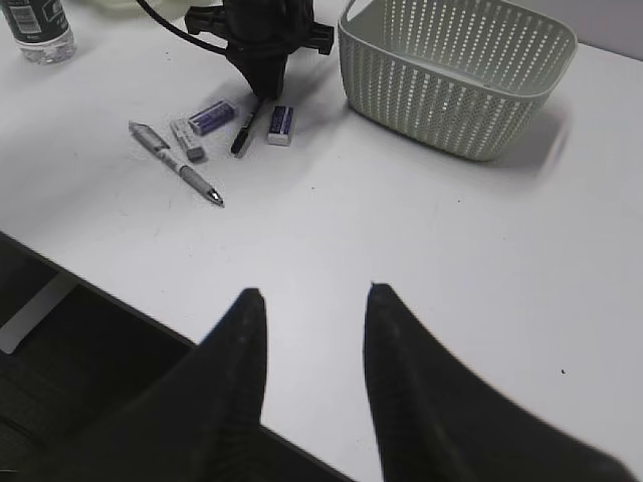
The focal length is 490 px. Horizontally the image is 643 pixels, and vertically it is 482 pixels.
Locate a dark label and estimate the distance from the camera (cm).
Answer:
[39, 26], 51.6 cm

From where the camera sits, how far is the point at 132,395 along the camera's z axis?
106.7 cm

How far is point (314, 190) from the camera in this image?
1.462ft

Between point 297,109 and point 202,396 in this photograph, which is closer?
point 202,396

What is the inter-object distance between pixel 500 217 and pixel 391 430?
37.1cm

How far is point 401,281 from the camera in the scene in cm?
38.8

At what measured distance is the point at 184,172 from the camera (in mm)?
445

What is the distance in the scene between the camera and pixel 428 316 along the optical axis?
0.37 meters

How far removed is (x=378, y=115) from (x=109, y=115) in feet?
0.89

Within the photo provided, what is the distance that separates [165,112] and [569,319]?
1.356 feet

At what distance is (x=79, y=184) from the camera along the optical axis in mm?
442

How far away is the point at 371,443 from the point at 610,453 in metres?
0.15

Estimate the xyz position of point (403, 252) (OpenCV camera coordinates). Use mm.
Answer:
(65, 24, 406)

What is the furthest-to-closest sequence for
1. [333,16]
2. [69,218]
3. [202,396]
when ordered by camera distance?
[333,16] > [69,218] > [202,396]

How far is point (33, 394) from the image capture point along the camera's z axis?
1059 millimetres

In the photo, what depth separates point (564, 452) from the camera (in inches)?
2.34

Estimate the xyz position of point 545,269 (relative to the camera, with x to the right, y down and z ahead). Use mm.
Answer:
(178, 38, 401)

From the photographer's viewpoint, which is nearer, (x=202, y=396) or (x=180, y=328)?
(x=202, y=396)
